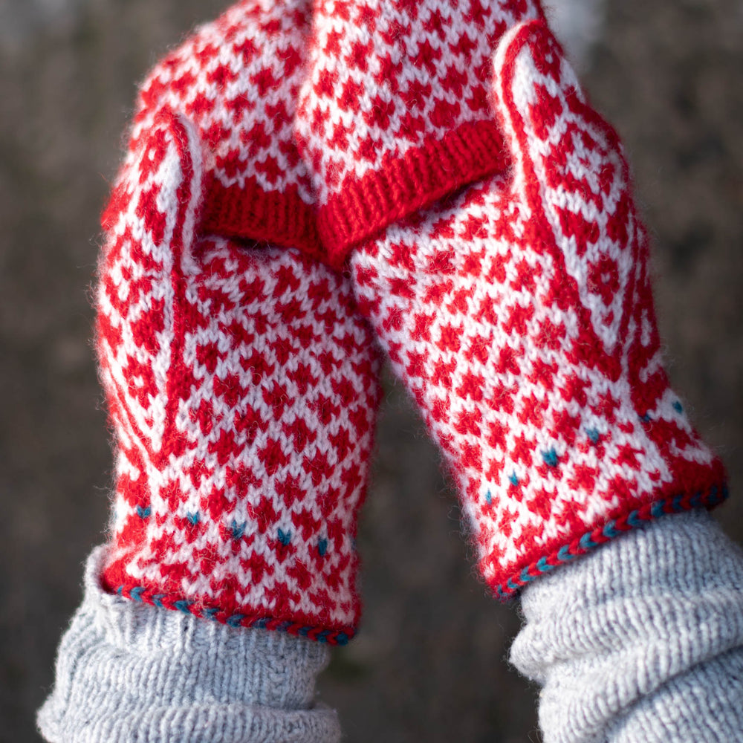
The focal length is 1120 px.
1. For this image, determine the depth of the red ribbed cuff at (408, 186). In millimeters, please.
442 mm
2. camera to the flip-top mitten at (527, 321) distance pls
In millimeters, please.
430 mm
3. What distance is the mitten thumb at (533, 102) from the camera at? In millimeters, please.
422 mm
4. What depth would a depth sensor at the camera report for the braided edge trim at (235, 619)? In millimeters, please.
429 mm
